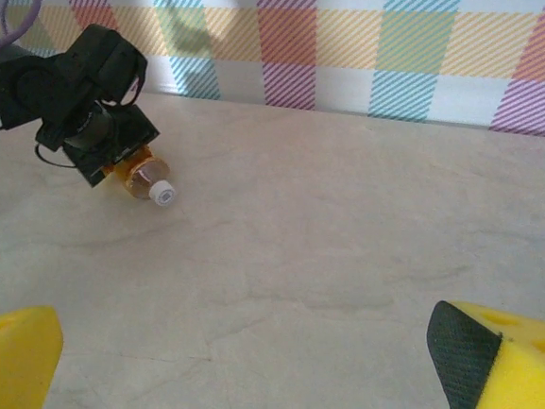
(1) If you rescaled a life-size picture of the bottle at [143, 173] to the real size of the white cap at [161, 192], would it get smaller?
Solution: yes
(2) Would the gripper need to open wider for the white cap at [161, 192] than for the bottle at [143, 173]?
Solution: no
